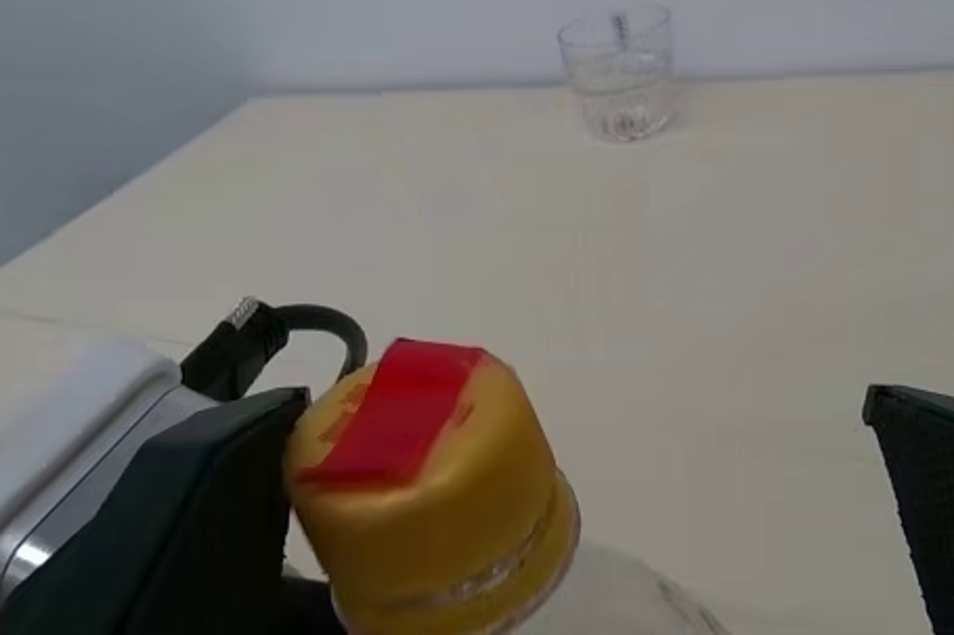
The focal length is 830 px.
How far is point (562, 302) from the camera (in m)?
0.47
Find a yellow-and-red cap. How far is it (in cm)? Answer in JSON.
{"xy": [432, 489], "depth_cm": 8.1}
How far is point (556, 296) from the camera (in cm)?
47.4
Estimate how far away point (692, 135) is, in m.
0.60
